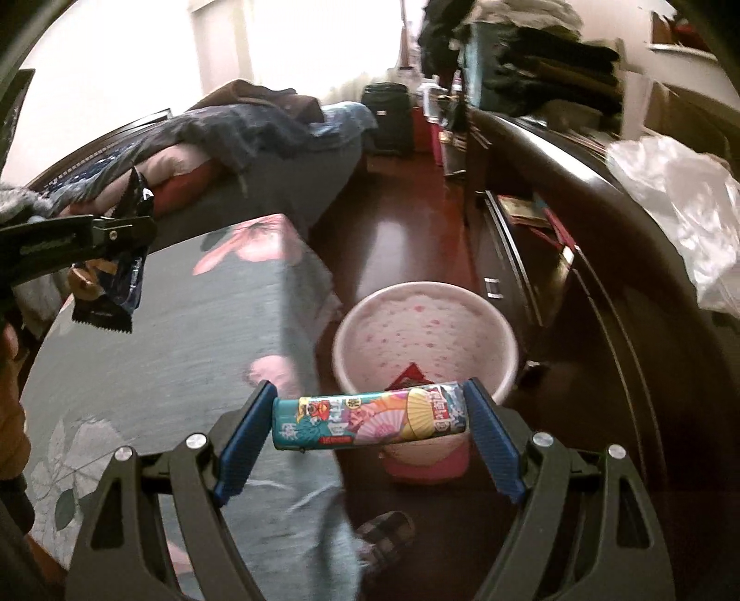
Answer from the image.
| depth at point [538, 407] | 37 centimetres. |
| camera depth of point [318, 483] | 16 centimetres. |
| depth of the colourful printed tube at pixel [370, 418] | 10 centimetres. |
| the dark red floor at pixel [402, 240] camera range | 135 centimetres. |
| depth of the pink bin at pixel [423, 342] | 47 centimetres. |
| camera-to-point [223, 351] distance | 23 centimetres. |
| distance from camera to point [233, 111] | 51 centimetres. |
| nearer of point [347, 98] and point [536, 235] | Point [536, 235]. |
